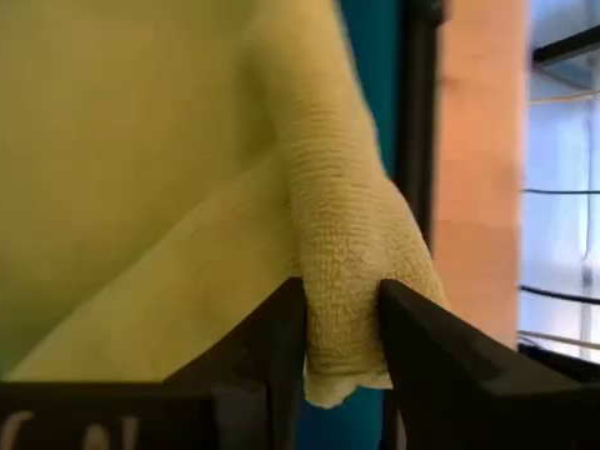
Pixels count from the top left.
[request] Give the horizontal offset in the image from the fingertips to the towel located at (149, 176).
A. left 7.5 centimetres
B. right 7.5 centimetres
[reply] A
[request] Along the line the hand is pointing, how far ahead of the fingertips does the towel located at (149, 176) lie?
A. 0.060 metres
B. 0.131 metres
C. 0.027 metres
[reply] A
